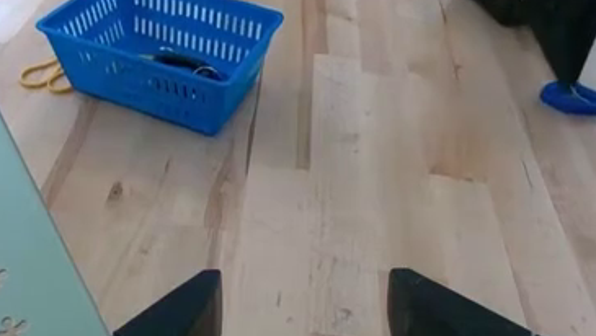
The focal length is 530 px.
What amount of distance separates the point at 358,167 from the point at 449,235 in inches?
3.15

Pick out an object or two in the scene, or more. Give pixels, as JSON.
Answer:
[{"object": "tan-orange rubber band", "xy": [41, 77]}]

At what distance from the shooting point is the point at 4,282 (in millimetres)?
116

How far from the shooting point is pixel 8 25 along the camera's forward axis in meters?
0.453

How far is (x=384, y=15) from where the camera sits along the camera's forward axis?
1.824ft

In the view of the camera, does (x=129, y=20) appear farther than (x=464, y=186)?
Yes

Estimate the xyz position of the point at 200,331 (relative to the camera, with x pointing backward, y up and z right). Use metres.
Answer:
(-0.078, -0.025, -0.015)

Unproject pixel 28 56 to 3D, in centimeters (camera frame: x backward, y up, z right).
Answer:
(-42.6, 9.3, -22.3)

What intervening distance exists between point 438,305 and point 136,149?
12.32 inches

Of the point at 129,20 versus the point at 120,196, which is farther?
the point at 129,20

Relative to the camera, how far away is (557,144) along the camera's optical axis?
0.440 m

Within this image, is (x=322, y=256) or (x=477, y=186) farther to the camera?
(x=477, y=186)

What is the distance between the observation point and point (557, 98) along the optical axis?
1.555 feet

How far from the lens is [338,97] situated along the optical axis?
1.459 feet

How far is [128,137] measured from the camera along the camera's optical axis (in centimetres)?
37.3

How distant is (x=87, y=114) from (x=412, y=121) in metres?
0.252

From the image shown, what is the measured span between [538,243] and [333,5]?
1.045 feet

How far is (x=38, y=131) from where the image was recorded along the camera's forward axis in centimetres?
36.5
